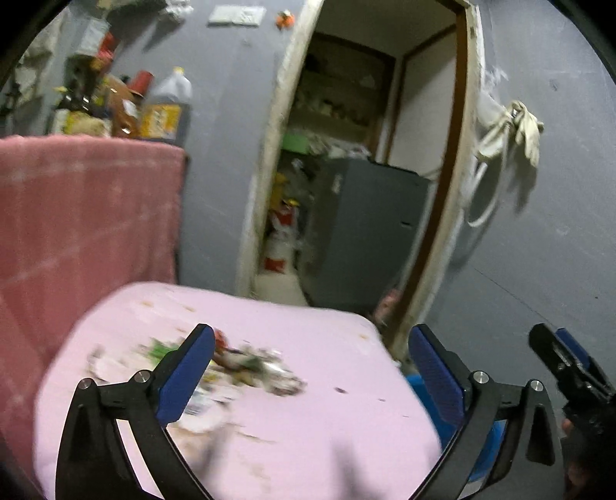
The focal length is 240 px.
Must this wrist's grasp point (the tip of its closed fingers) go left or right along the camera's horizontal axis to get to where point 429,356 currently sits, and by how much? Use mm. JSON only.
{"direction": "right", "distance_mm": 50}

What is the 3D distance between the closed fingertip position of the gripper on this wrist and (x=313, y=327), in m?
0.242

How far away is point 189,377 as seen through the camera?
3.04 inches

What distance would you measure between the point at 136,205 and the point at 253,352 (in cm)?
34.1

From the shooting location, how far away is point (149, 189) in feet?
1.264

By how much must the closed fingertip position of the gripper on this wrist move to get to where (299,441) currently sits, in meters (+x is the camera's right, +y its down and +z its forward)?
(-0.009, 0.133, 0.039)

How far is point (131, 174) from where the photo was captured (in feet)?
0.986

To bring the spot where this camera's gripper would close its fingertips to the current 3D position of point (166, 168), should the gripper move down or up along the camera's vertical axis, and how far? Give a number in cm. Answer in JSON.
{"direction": "up", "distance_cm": 24.1}

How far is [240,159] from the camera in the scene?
24.28 inches

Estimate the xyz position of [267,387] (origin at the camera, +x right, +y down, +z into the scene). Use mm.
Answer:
(-46, 141, 229)

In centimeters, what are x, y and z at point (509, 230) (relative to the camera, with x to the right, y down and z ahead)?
(71.7, -10.2, 61.4)

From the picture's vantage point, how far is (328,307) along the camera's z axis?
130.1 centimetres

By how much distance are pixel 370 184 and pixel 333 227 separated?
275 millimetres

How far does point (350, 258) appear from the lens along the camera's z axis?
3.914ft

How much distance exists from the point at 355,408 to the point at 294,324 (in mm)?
172

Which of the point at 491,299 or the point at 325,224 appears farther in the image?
the point at 325,224

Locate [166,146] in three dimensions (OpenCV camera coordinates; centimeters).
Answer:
(-31.6, -24.9, 40.9)

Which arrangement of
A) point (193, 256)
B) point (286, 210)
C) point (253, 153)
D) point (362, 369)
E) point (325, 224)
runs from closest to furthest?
1. point (362, 369)
2. point (253, 153)
3. point (193, 256)
4. point (325, 224)
5. point (286, 210)

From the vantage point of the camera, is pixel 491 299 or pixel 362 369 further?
pixel 491 299

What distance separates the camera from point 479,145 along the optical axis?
58.5 cm

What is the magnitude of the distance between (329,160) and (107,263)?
1.231 metres

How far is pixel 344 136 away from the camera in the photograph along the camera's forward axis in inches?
71.35

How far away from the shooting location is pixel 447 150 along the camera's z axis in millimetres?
797

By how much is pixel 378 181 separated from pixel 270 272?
3.263 feet

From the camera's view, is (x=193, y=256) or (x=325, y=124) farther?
(x=325, y=124)

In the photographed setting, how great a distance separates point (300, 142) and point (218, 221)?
126.1cm

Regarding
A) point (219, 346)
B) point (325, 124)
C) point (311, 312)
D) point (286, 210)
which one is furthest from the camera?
point (325, 124)
